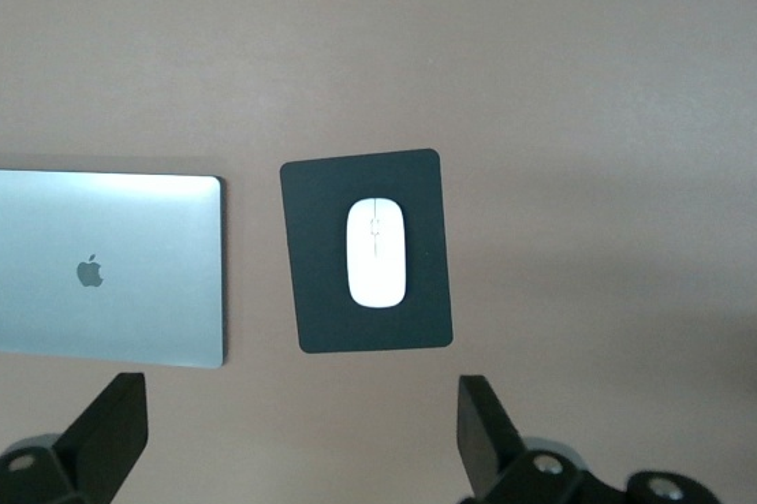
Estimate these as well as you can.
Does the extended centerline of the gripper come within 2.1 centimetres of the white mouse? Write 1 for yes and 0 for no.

0

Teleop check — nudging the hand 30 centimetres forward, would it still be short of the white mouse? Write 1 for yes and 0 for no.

1

